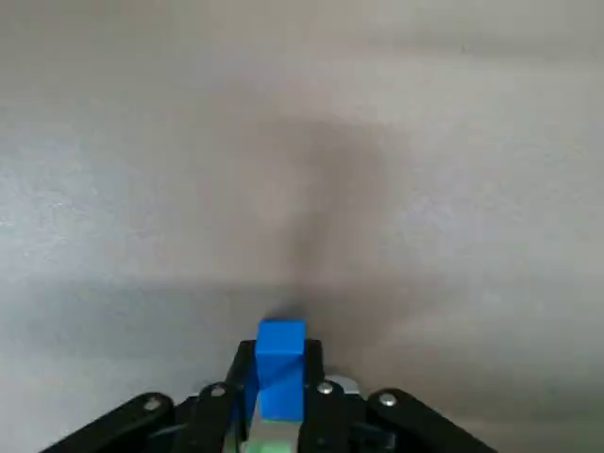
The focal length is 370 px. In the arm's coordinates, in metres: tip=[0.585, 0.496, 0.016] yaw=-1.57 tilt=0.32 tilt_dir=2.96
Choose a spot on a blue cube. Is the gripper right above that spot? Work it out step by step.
Blue cube: pixel (279, 366)
Where the gripper would land: (283, 356)
Error right in the image: about 0.001 m
Error up in the image: about 0.009 m (measured parallel to the ground, though from here the point appears below the landing spot)
Image right, in the arm's axes = (cos(yaw), sin(yaw)) = (cos(-1.57), sin(-1.57)) = (0.001, -1.000)
Image up, in the arm's axes = (-sin(yaw), cos(yaw)) = (1.000, 0.001)
Move = error right * image right + error up * image up = 0.001 * (0.001, -1.000) + 0.009 * (1.000, 0.001) = (0.009, -0.001) m
Target = tip + move = (0.585, 0.496) + (0.009, -0.001) = (0.594, 0.495) m
Distance to move = sqrt(0.009^2 + (-0.001)^2) = 0.009 m
Lined up (within 0.02 m)? 0.009 < 0.02, so yes
